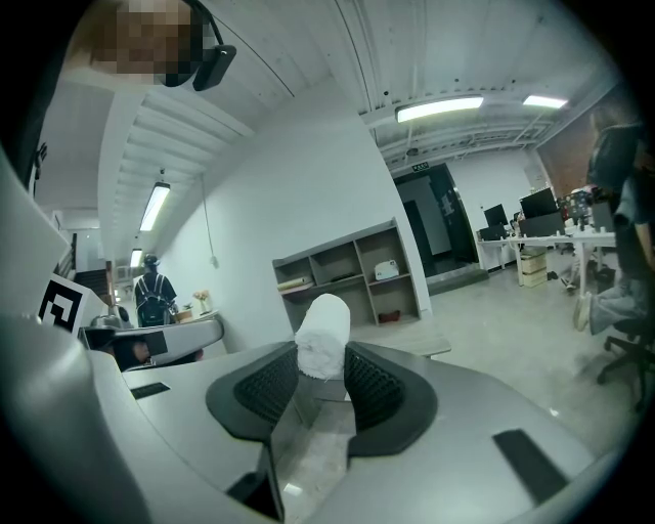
[request] Kindly provide the distance between point (279, 372) and point (211, 211). Measure in millimetres.
[reply] 1993
[request] What is the depth separation between point (279, 372) and point (308, 225), the farther of the two (millimetres)?
[reply] 971
[request] Does point (302, 305) sit beyond the 600 mm mark from the camera? Yes or no?
[reply] Yes
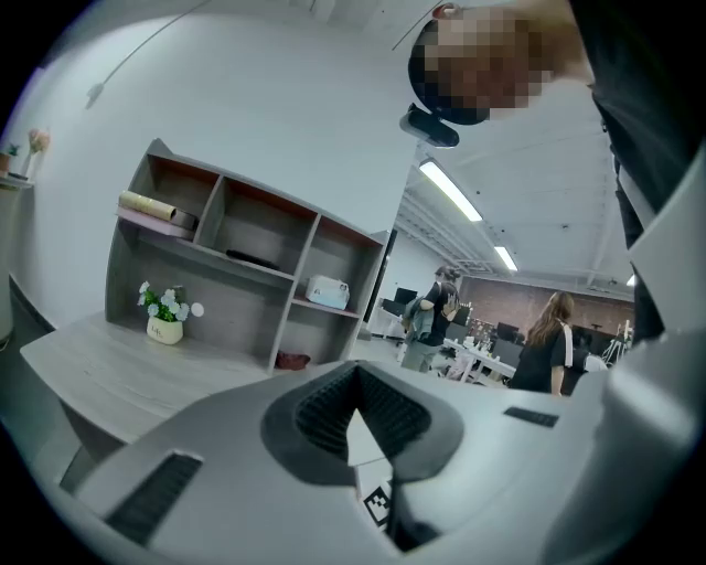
[request] Kindly provide the distance between point (396, 265) and point (461, 259). Measure in millimetres.
[reply] 2041
[request] What is the depth separation between point (328, 336) and point (482, 160), the farther of the two (millimetres)?
[reply] 716
[request] Does point (396, 265) sit beyond the 3000 mm mark from the camera? Yes or no?
[reply] Yes
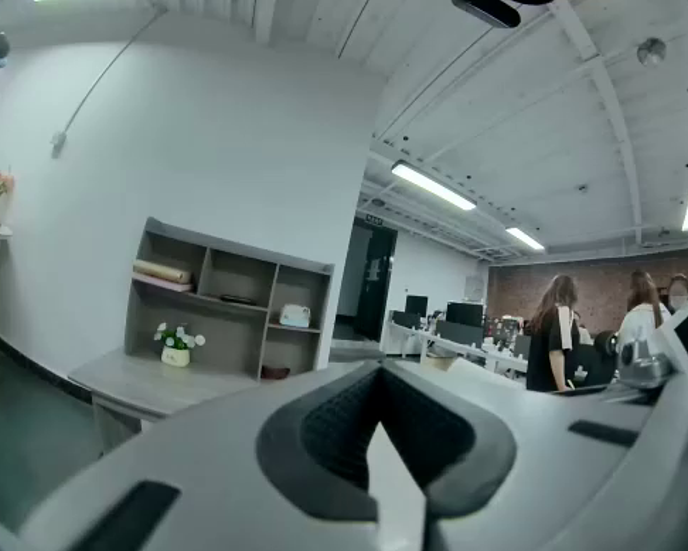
[request] Kindly provide the distance between point (517, 116) and point (247, 242). Measure in millimetres.
[reply] 2274
[request] What is the depth separation between point (327, 336) and point (489, 285), the farther of the two (millimetres)?
[reply] 3637
[request] Does point (391, 125) sit beyond the 830 mm mark from the camera? Yes or no?
[reply] Yes
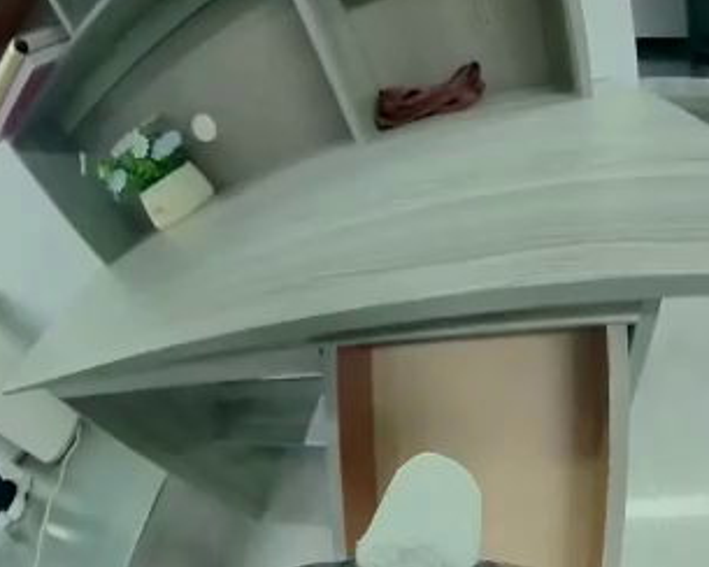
[request] Kindly provide the distance between point (633, 266) and point (484, 231). Measure in millimetres.
[reply] 63
[request] What is the depth separation between point (633, 266) and point (484, 231), the farther of the two (millimetres)?
[reply] 53
[request] Does point (417, 498) sit beyond the 190 mm mark from the camera? Yes or no?
[reply] No
